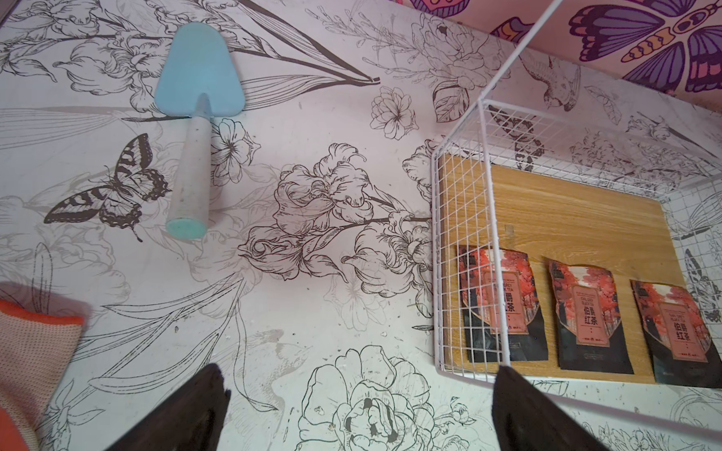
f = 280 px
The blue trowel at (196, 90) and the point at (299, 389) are 9.9in apart.
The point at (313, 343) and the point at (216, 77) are 9.4in apart.
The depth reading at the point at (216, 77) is 10.0in.
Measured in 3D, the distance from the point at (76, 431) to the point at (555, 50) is 24.9in.
